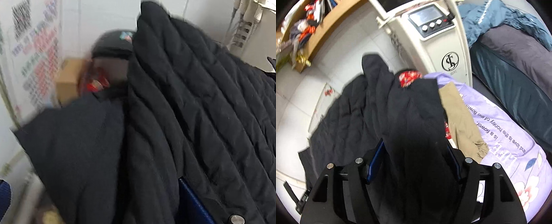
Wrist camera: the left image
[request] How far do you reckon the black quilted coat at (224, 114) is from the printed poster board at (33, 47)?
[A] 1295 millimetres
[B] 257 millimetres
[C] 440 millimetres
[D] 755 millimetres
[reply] [D]
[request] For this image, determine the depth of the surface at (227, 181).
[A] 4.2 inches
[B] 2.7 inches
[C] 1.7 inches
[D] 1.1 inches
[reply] [A]
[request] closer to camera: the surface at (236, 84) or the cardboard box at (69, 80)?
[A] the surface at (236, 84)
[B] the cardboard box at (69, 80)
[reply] [A]
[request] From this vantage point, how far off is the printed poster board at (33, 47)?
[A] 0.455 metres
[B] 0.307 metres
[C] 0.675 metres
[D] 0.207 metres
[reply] [C]
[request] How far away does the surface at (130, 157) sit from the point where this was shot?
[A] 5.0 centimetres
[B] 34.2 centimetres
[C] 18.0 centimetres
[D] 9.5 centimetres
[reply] [D]
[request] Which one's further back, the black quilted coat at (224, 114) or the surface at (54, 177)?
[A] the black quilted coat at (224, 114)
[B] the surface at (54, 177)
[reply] [A]
